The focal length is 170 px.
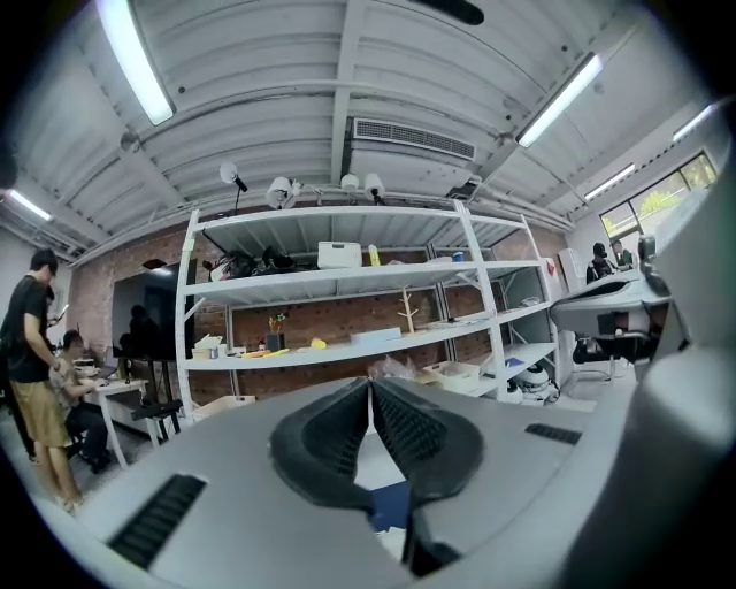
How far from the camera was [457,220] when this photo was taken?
1280 mm

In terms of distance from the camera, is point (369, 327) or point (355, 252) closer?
point (355, 252)

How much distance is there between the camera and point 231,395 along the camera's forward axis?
114.6cm

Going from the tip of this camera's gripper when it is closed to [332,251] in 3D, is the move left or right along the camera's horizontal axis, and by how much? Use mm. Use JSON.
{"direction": "left", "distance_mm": 207}

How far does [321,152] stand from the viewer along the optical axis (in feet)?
4.73

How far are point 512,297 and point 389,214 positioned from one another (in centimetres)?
180.7

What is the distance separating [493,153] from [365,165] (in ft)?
5.46

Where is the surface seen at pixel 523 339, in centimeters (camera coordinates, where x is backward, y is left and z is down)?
(-157.7, -179.0, 53.0)

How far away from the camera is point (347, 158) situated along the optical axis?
142.3 centimetres

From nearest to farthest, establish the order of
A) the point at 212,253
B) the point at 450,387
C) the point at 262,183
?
the point at 450,387
the point at 212,253
the point at 262,183

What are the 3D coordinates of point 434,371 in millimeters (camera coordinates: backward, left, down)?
(-1192, -489, 576)

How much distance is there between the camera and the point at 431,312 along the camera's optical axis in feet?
5.55

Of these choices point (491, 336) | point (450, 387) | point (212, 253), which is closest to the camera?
point (450, 387)

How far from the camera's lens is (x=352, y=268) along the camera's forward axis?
0.92 metres

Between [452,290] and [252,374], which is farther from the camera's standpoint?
[452,290]

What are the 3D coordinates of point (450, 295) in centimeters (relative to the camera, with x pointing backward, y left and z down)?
(-176.3, -87.5, 1.1)

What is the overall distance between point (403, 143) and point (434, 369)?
186.5 centimetres

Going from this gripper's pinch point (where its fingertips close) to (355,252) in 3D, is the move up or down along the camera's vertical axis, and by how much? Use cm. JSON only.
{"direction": "up", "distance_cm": 28.7}

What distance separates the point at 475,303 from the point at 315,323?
5.677 ft

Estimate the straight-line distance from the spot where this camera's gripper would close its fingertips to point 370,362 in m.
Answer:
1.47

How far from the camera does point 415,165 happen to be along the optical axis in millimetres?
1422

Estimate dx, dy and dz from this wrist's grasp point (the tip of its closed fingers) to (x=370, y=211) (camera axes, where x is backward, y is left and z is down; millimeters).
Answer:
(-921, -6, -577)

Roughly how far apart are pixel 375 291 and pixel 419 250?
2.239 ft

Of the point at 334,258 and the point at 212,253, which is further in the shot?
the point at 212,253

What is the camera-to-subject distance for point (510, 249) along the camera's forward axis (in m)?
2.18

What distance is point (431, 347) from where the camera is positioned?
1.61m

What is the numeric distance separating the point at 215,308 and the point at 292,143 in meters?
1.71
